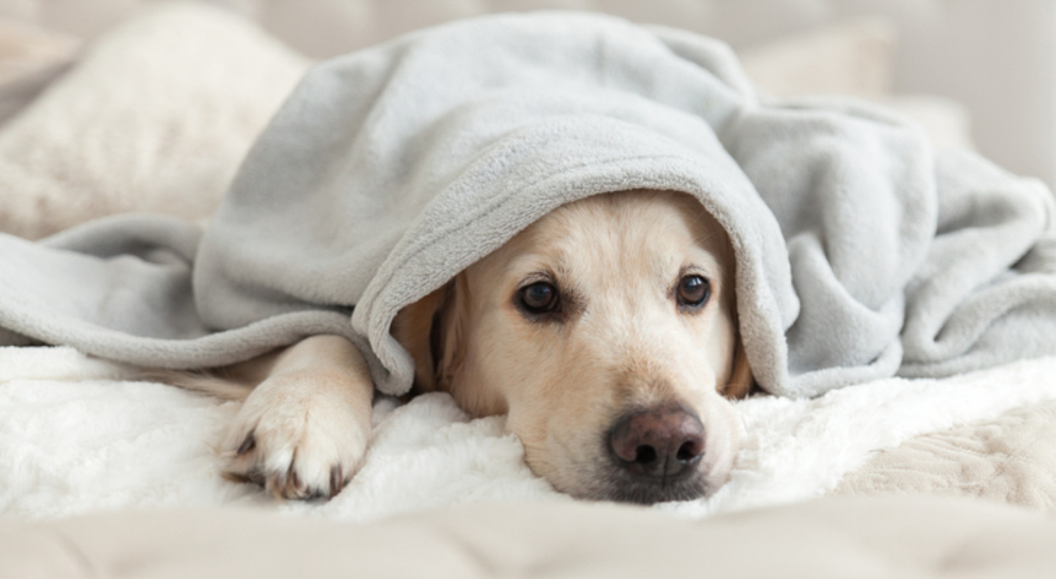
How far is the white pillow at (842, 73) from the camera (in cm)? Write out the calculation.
Edge pixels: (738, 50), (970, 119)
Real span ≈ 19.5 cm
Span in the image = √((970 − 738)² + (119 − 50)²) = 242 px
Focal length ≈ 1670 px
Distance = focal length × real span ÷ span in the image = 1670 × 19.5 ÷ 242 = 134.6 cm
